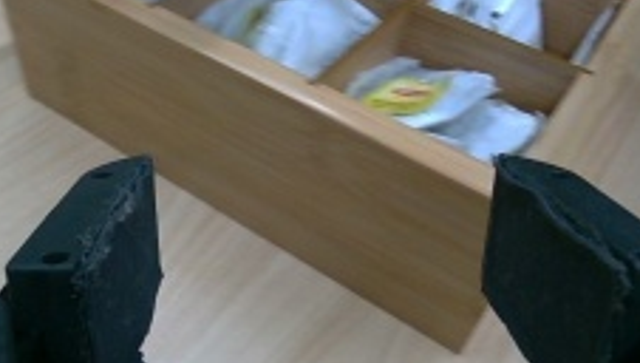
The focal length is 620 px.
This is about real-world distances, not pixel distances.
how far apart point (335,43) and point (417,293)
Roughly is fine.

10 cm.

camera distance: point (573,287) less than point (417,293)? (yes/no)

Yes.

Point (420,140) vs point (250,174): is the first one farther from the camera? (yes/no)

No.

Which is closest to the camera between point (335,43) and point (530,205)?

Point (530,205).

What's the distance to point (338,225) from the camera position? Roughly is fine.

21 cm.

